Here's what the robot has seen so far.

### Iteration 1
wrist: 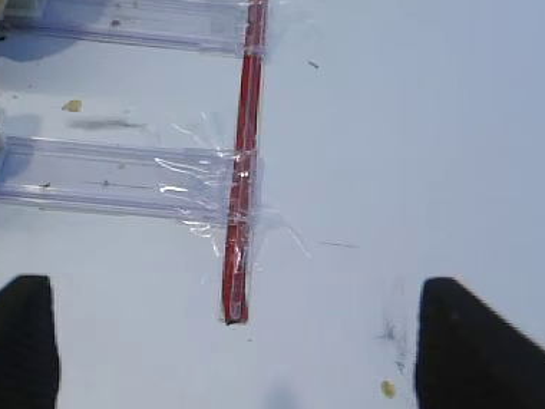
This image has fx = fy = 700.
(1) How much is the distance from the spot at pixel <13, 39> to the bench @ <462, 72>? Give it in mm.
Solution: 250
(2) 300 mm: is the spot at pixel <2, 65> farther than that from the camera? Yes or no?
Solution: Yes
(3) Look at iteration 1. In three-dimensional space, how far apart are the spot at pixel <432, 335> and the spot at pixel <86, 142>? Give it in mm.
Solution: 264

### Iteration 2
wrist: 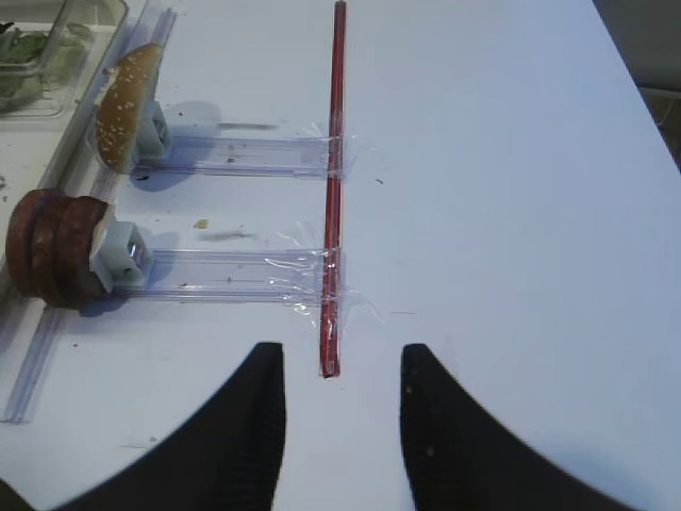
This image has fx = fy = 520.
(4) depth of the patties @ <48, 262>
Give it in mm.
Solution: 278
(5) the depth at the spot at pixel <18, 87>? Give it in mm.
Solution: 421
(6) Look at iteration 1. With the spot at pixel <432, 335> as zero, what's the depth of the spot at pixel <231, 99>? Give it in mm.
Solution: 255
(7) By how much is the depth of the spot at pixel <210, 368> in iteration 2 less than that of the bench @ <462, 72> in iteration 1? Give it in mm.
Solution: 96
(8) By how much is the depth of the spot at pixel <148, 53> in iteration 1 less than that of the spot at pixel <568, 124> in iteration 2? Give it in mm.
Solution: 58
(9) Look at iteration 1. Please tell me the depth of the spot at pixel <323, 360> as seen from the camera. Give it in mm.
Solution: 302
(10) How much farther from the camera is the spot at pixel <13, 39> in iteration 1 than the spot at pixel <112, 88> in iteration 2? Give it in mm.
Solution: 51
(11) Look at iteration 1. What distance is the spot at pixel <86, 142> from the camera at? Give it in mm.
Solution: 344
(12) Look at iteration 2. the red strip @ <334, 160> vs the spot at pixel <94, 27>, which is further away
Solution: spot at pixel <94, 27>
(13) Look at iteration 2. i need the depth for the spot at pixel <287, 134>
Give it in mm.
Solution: 417
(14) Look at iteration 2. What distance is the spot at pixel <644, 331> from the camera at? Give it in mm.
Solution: 324
